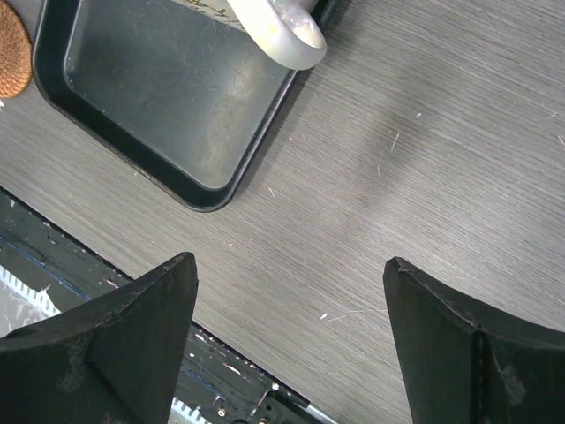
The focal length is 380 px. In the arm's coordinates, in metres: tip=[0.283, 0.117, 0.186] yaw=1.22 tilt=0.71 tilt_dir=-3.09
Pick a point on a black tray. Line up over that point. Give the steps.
Black tray: pixel (162, 79)
Where the gripper would land: (362, 191)
Error right in the image ≈ -0.184 m
Error up in the image ≈ 0.092 m
Image right, in the arm's axes = (cos(yaw), sin(yaw)) = (cos(1.22), sin(1.22)) = (0.344, 0.939)
Image up, in the arm's axes = (-sin(yaw), cos(yaw)) = (-0.939, 0.344)
Move = error right × image right + error up × image up = -0.184 × (0.344, 0.939) + 0.092 × (-0.939, 0.344) = (-0.150, -0.141) m
Target = tip + move = (0.283, 0.117) + (-0.150, -0.141) = (0.133, -0.024) m
Distance to move = √((-0.150)² + (-0.141)²) = 0.206 m
Lined up to begin with (within 0.02 m)? 0.206 ≥ 0.02, so no
